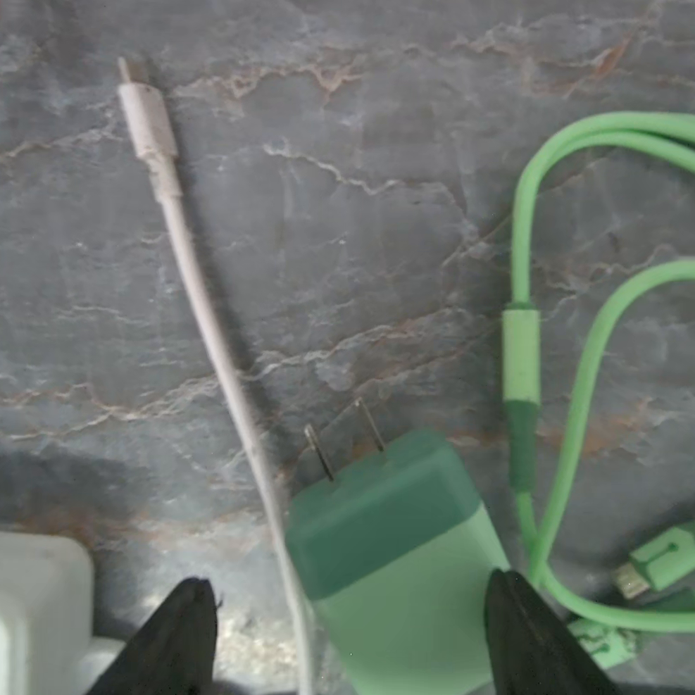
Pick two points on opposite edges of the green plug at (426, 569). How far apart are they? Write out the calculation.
Physical size ≈ 4.0 cm
Opposite edges: (322, 624), (496, 534)
Size in the image = √((496 − 322)² + (624 − 534)²) = 196 px
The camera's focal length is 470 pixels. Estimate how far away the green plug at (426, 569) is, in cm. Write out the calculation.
Distance = focal length × physical size ÷ size in the image = 470 × 4.0 ÷ 196 = 9.6 cm
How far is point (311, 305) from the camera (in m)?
0.12
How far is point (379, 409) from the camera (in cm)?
12.3
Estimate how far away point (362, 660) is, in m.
0.10
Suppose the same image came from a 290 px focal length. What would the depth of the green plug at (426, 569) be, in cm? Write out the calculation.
Distance = focal length × physical size ÷ size in the image = 290 × 4.0 ÷ 196 = 5.9 cm
